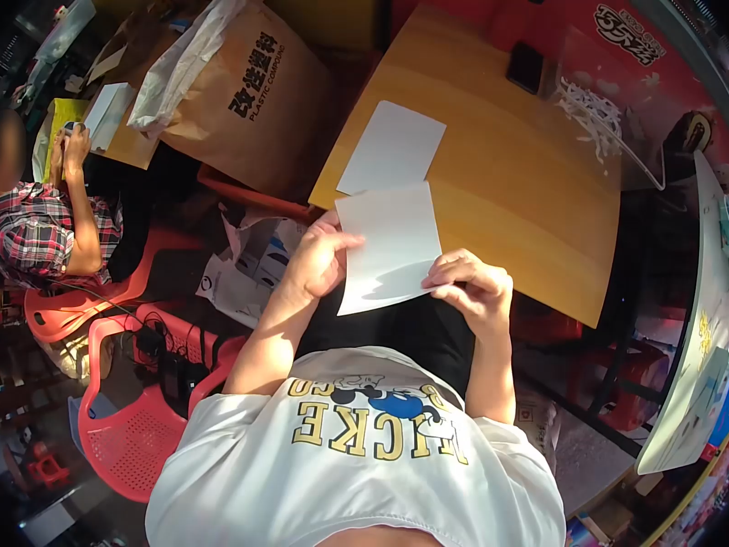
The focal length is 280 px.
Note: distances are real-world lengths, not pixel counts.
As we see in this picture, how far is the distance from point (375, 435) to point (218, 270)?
0.750m

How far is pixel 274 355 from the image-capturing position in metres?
0.348

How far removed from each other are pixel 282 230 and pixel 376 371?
46.0 centimetres

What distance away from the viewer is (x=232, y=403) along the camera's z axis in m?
0.299

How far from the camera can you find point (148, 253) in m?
0.691

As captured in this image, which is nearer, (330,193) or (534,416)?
(330,193)

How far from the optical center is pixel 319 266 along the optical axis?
1.097 feet

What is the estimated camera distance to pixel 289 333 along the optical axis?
35.2cm

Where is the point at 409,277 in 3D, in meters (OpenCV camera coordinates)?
(0.051, 0.005, 0.312)

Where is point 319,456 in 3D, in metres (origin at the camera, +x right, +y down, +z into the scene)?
(-0.040, 0.163, 0.210)

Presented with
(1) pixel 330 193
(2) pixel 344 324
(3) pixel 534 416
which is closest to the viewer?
(1) pixel 330 193

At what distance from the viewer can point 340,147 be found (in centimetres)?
42.8

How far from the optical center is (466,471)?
0.701 ft

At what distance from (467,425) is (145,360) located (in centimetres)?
92.7

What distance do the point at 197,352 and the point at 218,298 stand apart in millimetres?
181

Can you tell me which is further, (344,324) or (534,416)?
(534,416)

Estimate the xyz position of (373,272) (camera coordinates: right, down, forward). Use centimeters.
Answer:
(1.2, -0.1, 36.1)

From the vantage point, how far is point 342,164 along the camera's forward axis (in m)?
0.427

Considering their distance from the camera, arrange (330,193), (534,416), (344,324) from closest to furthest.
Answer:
(330,193) < (344,324) < (534,416)

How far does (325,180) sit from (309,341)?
0.301 m

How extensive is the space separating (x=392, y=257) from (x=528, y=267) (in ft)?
0.770

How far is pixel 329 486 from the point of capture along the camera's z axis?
0.589ft
